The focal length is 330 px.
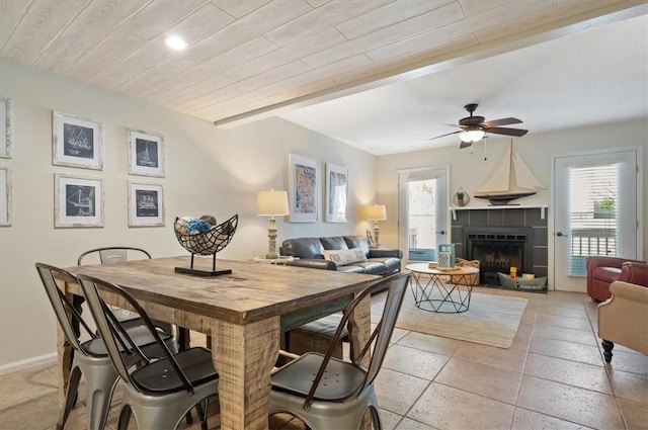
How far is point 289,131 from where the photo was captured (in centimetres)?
486

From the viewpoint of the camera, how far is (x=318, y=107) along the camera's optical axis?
423 centimetres

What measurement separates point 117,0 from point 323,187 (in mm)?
3934

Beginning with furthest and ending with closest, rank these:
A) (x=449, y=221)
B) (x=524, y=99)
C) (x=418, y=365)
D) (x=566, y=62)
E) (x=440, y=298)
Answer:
(x=449, y=221)
(x=440, y=298)
(x=524, y=99)
(x=566, y=62)
(x=418, y=365)

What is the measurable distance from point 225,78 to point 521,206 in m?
5.10

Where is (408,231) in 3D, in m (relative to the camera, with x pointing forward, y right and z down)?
(6.76, 1.73, 0.33)

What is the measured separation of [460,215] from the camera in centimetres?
614

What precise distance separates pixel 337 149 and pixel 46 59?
413cm

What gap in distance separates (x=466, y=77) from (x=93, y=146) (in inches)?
137

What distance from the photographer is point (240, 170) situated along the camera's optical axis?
163 inches

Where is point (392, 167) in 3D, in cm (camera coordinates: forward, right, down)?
(697, 144, -100)

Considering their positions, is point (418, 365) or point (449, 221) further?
point (449, 221)

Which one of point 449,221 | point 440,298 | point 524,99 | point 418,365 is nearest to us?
point 418,365

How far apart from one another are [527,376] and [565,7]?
7.67 feet

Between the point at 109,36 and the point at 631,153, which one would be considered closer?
the point at 109,36

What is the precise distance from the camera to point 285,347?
223cm

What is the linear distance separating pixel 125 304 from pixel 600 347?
3598 mm

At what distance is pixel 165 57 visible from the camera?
7.75ft

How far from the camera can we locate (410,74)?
8.27 ft

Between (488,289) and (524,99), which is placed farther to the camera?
(488,289)

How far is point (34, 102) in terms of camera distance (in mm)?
2561

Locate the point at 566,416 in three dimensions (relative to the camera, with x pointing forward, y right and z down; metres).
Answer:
(1.83, 1.35, 1.12)

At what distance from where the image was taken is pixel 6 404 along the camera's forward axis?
6.59 feet
